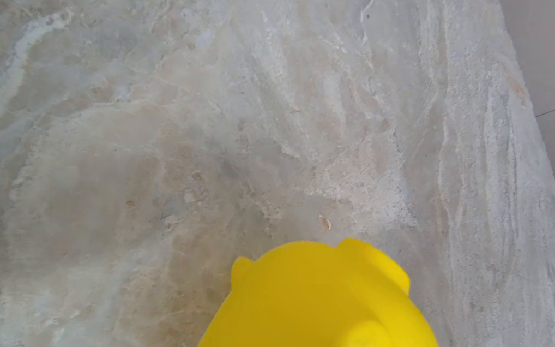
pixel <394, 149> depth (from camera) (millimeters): 288
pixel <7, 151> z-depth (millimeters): 160
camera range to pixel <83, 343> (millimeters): 157
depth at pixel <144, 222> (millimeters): 181
